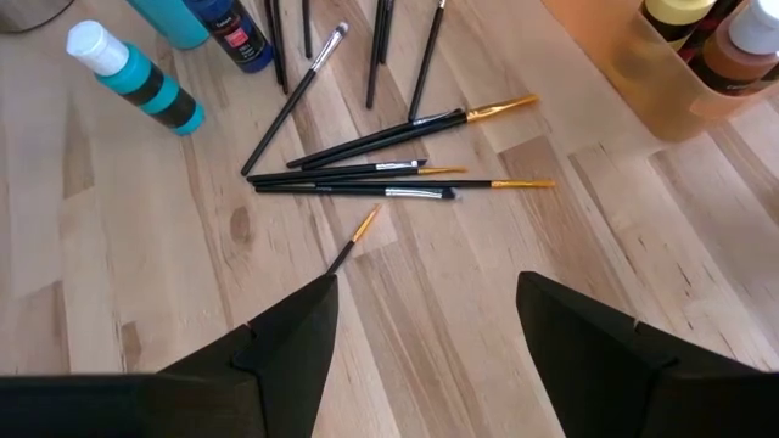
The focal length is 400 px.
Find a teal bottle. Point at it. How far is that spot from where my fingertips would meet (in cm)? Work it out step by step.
Where the fingertips would meet: pixel (436, 286), depth ≈ 10.9 cm
Teal bottle: pixel (128, 73), depth ≈ 26.6 cm
Ahead = object depth − fingertip depth = 26.6 − 10.9 = 15.7 cm
Right of the fingertips ≈ -19.4 cm
Down from the fingertips ≈ -11.8 cm
Distance = √(ahead² + right² + down²) = √(15.7² + (-19.4)² + (-11.8)²) = 27.6 cm
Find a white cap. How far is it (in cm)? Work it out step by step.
Location: (95, 48)
Opposite edges: (85, 64), (109, 31)
Apparent span = √((109 − 85)² + (64 − 31)²) = 41 px
Physical span ≈ 2.5 cm
Distance = focal length × physical span / apparent span = 400 × 2.5 / 41 = 24.4 cm
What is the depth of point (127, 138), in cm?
34.4
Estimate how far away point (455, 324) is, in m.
0.258
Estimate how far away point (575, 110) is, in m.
0.285
